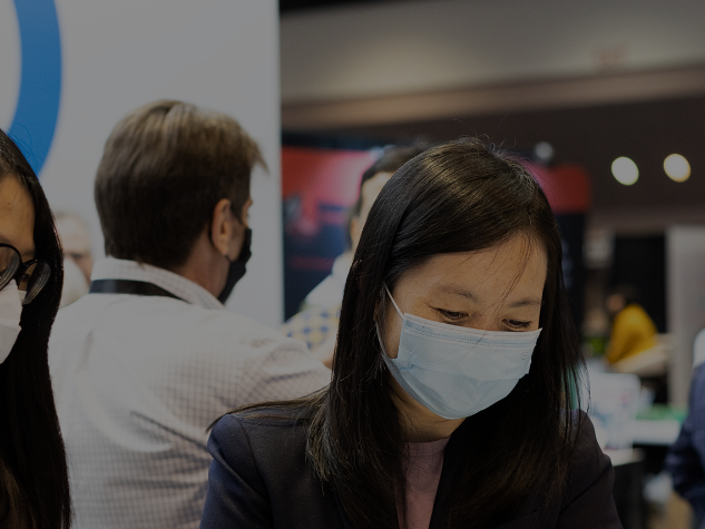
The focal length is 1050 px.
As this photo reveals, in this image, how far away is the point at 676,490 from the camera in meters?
3.08

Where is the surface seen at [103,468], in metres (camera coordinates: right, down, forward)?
(-0.49, 0.40, 2.03)

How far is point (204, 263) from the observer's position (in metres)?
2.20

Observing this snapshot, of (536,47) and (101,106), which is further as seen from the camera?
(536,47)

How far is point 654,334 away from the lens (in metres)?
11.4

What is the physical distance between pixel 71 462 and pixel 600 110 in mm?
9254

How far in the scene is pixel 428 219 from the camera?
4.97ft

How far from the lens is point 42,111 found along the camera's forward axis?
244cm

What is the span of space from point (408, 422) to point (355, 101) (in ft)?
29.8

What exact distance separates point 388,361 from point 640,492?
19.3 ft

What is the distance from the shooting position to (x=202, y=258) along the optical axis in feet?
7.20

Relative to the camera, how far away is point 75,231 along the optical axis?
2.84m

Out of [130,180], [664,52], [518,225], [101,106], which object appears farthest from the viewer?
[664,52]

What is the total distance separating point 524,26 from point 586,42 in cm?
60

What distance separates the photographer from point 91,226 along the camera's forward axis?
2601 mm

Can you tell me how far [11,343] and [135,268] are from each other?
24.1 inches

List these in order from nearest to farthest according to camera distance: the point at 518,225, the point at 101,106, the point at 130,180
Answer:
1. the point at 518,225
2. the point at 130,180
3. the point at 101,106

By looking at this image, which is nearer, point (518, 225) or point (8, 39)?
point (518, 225)

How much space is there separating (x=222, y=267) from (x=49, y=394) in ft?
2.07

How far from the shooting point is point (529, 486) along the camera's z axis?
63.6 inches

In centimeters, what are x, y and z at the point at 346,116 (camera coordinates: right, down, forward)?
(-6, -152, 1070)

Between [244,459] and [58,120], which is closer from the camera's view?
[244,459]

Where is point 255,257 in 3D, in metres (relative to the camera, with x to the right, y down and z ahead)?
(-0.27, -0.02, 2.87)
